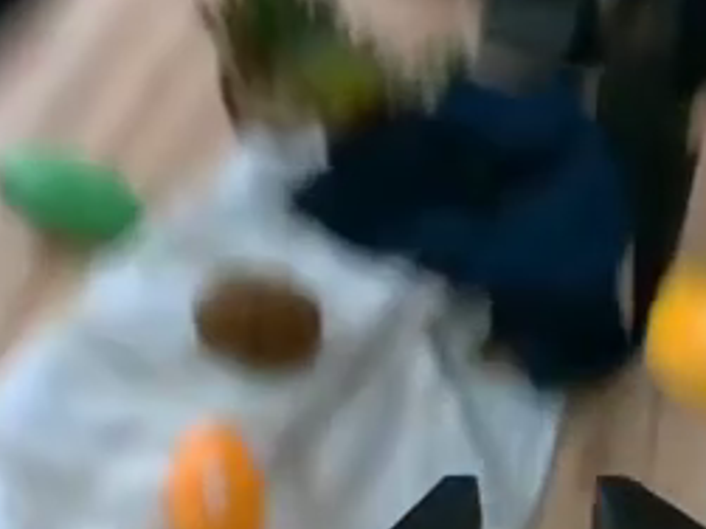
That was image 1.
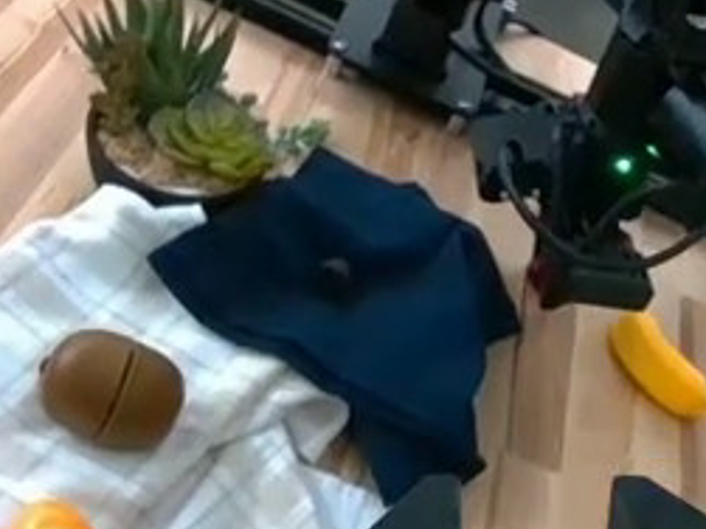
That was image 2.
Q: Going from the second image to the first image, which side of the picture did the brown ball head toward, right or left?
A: Right
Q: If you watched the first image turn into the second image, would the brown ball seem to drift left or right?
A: Left
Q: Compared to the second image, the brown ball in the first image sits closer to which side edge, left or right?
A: Right
